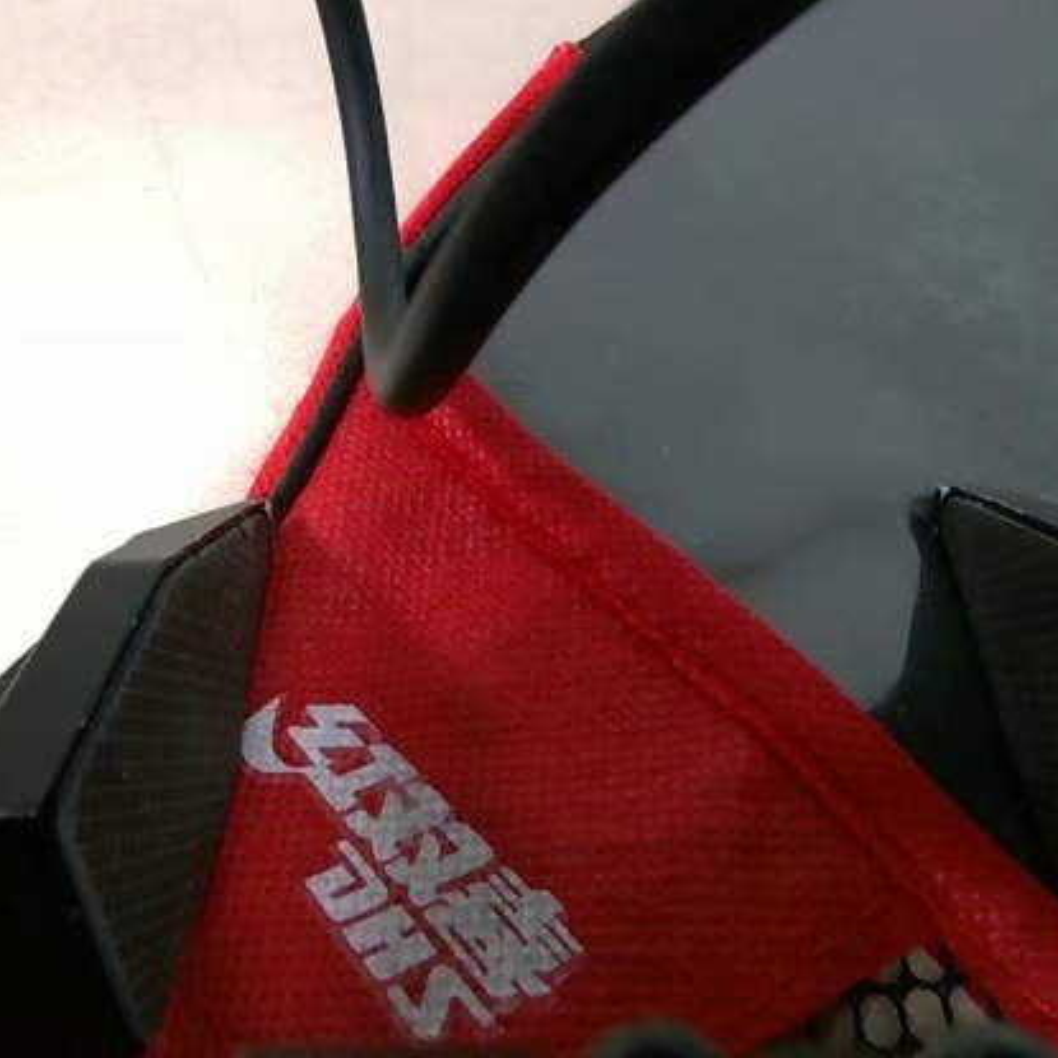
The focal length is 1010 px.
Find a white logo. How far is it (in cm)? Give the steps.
Location: (416, 893)
Edges: (331, 924), (448, 807)
Size in pixels = √((448 - 331)² + (924 - 807)²) = 165 px
True size ≈ 1.3 cm
Distance from the camera = focal length × true size / size in pixels = 1010 × 1.3 / 165 = 8.0 cm
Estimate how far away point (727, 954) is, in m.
0.078
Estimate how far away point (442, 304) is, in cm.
6.7
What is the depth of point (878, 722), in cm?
9.6
